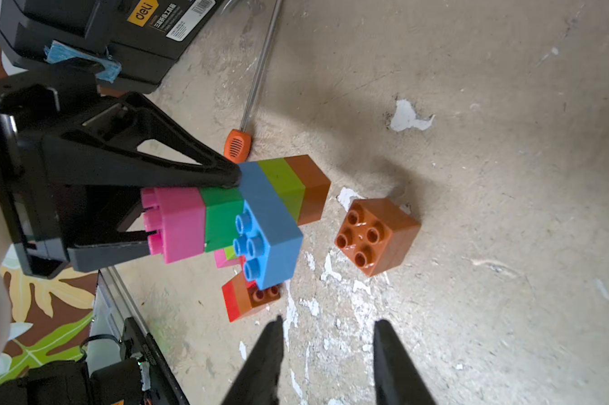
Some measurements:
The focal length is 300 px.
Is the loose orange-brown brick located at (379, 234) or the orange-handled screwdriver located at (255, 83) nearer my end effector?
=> loose orange-brown brick
